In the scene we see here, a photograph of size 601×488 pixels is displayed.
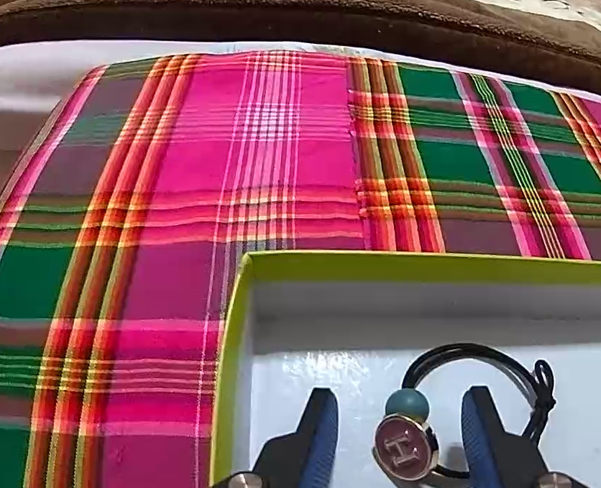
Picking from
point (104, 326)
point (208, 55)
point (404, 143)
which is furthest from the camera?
point (208, 55)

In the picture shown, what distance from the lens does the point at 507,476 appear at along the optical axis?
7.1 centimetres

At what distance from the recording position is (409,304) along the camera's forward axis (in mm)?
143

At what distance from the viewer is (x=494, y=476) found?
0.073 meters

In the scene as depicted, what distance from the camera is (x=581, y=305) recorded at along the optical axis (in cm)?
14.4

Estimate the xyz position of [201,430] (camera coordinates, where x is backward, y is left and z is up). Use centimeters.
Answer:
(-12.9, 3.3, -5.7)

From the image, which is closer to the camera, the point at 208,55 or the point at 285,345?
the point at 285,345

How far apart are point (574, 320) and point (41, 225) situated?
23.2cm

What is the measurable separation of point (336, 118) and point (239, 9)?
0.220 meters

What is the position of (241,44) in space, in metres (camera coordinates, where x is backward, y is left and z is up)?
(-0.374, 0.060, 0.181)

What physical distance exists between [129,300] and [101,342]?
19 mm

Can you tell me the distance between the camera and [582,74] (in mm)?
365

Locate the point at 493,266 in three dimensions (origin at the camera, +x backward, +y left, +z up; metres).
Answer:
(-0.135, -0.063, -0.007)

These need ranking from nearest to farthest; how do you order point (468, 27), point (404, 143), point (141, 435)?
point (141, 435) < point (404, 143) < point (468, 27)

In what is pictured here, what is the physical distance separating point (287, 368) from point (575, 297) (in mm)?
109

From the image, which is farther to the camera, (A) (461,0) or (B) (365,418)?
(A) (461,0)

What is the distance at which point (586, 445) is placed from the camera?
118mm

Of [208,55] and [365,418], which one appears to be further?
[208,55]

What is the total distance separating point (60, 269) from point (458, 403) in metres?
0.161

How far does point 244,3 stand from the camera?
1.205 ft

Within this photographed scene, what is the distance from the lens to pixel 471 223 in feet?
0.613

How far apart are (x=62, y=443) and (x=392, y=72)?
261mm

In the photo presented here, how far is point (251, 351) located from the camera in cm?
13.8
